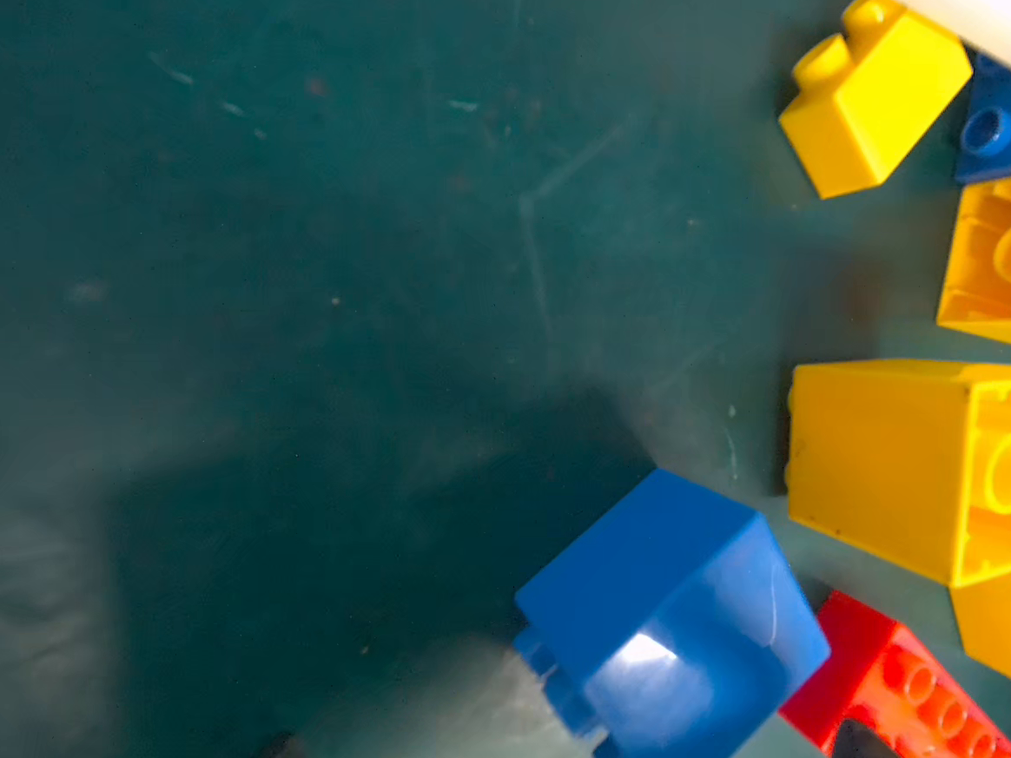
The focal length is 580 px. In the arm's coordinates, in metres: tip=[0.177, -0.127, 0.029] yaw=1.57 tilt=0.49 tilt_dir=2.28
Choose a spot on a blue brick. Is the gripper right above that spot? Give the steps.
Blue brick: at (670, 636)
Spot straight below the gripper: (541, 702)
Error right in the picture ≈ 0.016 m
Error up in the picture ≈ 0.017 m
Picture right, in the arm's axes = (cos(yaw), sin(yaw)) = (cos(1.57), sin(1.57)) = (0.001, 1.000)
Picture up, in the arm's axes = (-sin(yaw), cos(yaw)) = (-1.000, 0.001)
Move = error right * picture right + error up * picture up = 0.016 * (0.001, 1.000) + 0.017 * (-1.000, 0.001) = (-0.017, 0.016) m
New position = tip + move = (0.177, -0.127) + (-0.017, 0.016) = (0.160, -0.111) m
Distance to move = sqrt((-0.017)^2 + 0.016^2) = 0.023 m
Lined up (within 0.02 m)? 0.023 >= 0.02, so no
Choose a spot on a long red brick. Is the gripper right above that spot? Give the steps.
Long red brick: at (906, 686)
Spot straight below the gripper: (541, 702)
Error right in the picture ≈ 0.080 m
Error up in the picture ≈ -0.012 m (measured parallel to the ground, though from here the point appears above the landing spot)
Picture right, in the arm's axes = (cos(yaw), sin(yaw)) = (cos(1.57), sin(1.57)) = (0.001, 1.000)
Picture up, in the arm's axes = (-sin(yaw), cos(yaw)) = (-1.000, 0.001)
Move = error right * picture right + error up * picture up = 0.080 * (0.001, 1.000) + (-0.012) * (-1.000, 0.001) = (0.012, 0.080) m
New position = tip + move = (0.177, -0.127) + (0.012, 0.080) = (0.189, -0.047) m
Distance to move = sqrt(0.012^2 + 0.080^2) = 0.081 m
Lined up (within 0.02 m)? 0.081 >= 0.02, so no
